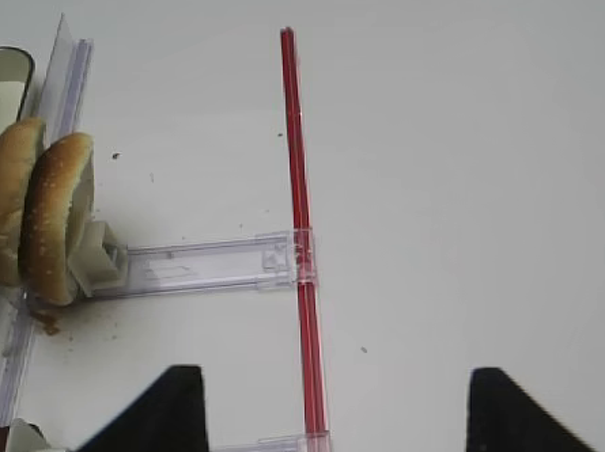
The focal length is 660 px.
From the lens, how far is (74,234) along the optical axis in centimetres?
35.2

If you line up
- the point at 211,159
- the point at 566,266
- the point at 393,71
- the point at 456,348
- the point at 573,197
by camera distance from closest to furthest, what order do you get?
the point at 456,348
the point at 566,266
the point at 573,197
the point at 211,159
the point at 393,71

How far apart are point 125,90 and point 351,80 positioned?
0.169m

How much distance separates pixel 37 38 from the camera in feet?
1.805

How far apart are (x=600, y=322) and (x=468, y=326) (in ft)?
0.241

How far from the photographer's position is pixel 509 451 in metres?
0.093

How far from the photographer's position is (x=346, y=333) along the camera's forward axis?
0.374 metres

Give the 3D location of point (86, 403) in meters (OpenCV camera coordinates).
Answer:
(-0.114, 0.095, 0.360)

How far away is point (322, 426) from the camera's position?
342 millimetres

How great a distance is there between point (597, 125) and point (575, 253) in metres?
0.111

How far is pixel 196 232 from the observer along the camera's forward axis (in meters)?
0.423

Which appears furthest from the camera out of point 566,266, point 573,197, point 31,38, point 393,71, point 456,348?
point 31,38

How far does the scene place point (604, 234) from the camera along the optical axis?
0.400 metres

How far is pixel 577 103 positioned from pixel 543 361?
0.676 ft

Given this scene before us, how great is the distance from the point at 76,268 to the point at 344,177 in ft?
0.581

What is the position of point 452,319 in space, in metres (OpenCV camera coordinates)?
(0.085, 0.053, 0.374)

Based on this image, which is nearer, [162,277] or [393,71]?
[162,277]

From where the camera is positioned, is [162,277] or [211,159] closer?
[162,277]

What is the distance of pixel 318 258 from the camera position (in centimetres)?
40.5

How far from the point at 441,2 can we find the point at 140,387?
38.4 cm

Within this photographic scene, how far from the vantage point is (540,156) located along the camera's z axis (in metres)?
0.440

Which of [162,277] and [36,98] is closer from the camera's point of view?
[162,277]

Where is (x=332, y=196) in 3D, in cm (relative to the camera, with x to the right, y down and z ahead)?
(2.0, -2.0, 43.3)
